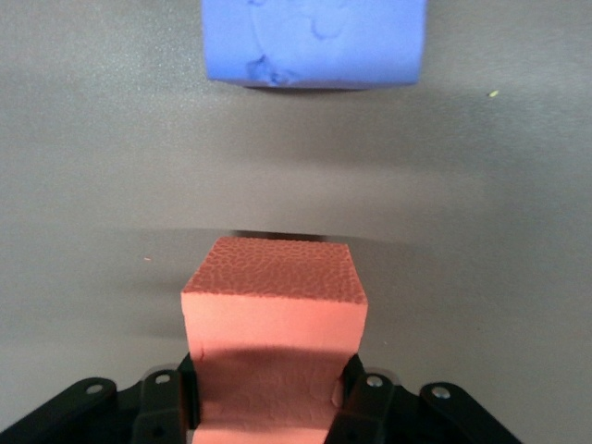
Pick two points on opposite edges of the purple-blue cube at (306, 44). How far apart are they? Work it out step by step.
Actual size ≈ 6.3 cm
Edges: (203, 44), (423, 44)
Apparent size = 423 − 203 = 220 px
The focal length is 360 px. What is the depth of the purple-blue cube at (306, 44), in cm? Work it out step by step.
Depth = focal length × actual size ÷ apparent size = 360 × 6.3 ÷ 220 = 10.3 cm
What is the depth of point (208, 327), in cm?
11.9
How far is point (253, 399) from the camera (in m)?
0.129
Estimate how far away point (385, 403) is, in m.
0.103
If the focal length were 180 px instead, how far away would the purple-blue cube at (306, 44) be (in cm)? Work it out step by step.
Depth = focal length × actual size ÷ apparent size = 180 × 6.3 ÷ 220 = 5.2 cm
